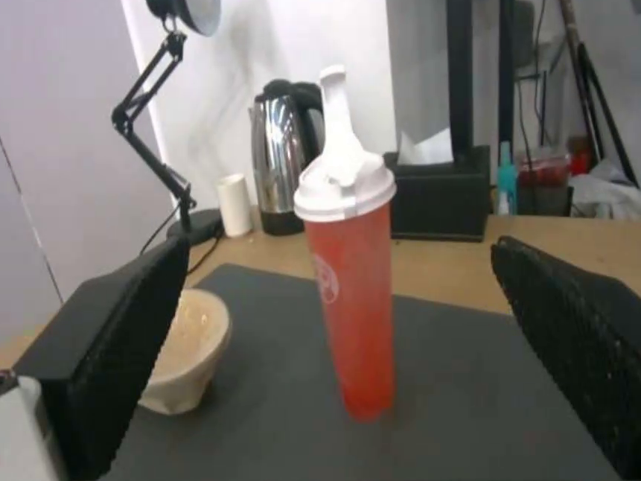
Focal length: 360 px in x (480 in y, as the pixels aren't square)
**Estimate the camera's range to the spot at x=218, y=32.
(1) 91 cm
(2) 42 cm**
1

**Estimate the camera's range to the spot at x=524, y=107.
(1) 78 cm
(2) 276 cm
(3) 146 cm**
3

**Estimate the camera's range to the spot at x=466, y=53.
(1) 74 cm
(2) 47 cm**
1

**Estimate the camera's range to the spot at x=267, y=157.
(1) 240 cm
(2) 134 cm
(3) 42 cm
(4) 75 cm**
4

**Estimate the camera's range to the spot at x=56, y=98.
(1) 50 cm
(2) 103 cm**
2

